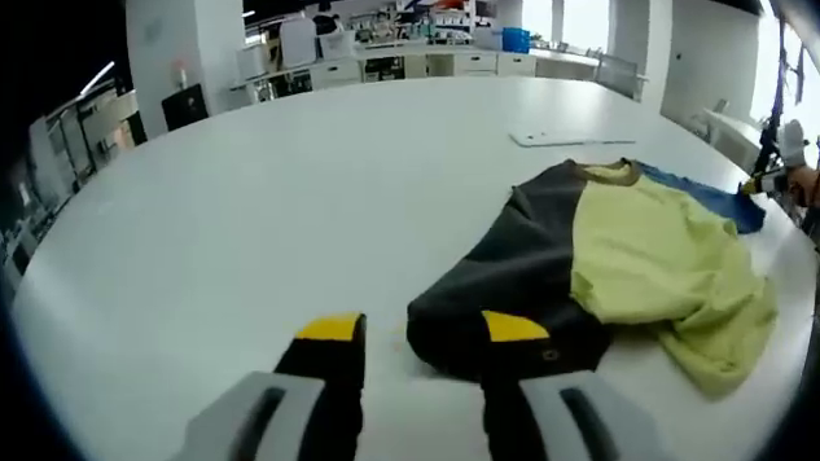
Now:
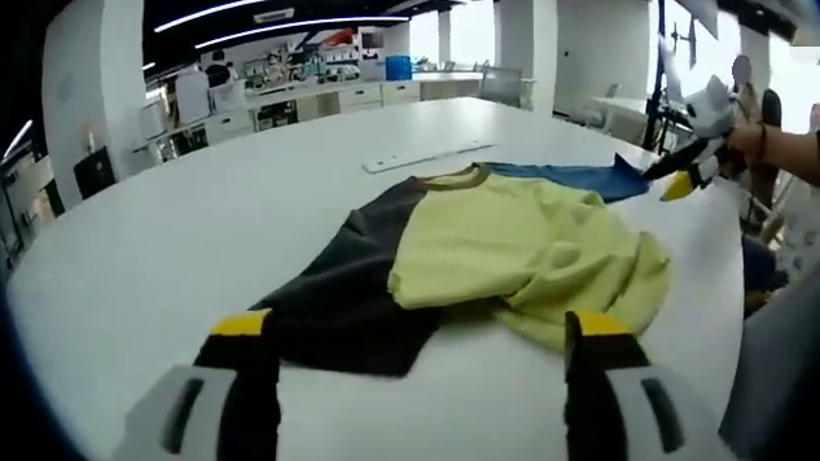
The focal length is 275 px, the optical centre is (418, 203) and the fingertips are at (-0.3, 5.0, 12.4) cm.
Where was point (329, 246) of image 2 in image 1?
[496, 226]
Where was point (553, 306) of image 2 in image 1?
[702, 336]
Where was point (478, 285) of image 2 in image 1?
[663, 305]
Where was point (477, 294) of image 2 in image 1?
[663, 315]
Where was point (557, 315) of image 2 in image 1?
[704, 347]
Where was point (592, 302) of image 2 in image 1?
[728, 340]
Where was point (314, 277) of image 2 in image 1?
[491, 266]
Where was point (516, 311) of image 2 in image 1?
[677, 336]
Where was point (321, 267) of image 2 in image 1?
[492, 251]
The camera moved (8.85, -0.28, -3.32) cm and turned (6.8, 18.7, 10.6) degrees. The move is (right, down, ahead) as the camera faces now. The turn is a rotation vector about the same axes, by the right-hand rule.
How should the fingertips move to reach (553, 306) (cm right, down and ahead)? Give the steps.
Same point in image 1: (702, 336)
Lens distortion: too large to triangulate
Estimated depth: about 19.0 cm
Right of the camera: about 10.9 cm
Down from the camera: about 8.3 cm
Offset = (right, down, depth) - fingertips = (10.9, 8.3, 19.0) - (-0.3, 5.0, 12.4) = (11.2, 3.3, 6.6) cm
Is that point where the fingertips would close? no
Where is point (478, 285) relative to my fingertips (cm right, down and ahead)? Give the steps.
Same point in image 1: (663, 305)
Lens distortion: too large to triangulate
Estimated depth: about 20.1 cm
Right of the camera: about 4.7 cm
Down from the camera: about 6.3 cm
Offset = (right, down, depth) - fingertips = (4.7, 6.3, 20.1) - (-0.3, 5.0, 12.4) = (5.0, 1.3, 7.7) cm
Is that point where the fingertips would close? no
